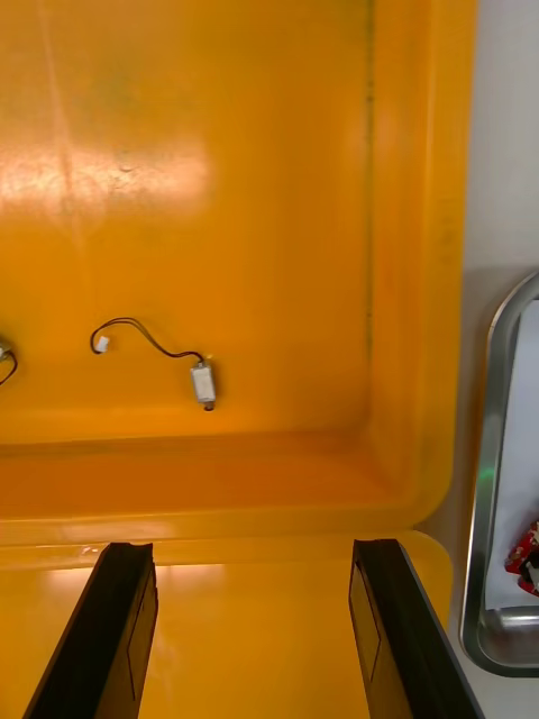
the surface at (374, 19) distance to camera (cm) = 20.0
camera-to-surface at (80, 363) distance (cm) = 24.8
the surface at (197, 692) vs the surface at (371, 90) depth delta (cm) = 10.9
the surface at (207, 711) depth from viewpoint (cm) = 32.2
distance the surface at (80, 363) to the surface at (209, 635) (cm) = 20.8
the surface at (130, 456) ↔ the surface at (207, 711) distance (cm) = 22.2
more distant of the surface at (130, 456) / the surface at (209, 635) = surface at (209, 635)
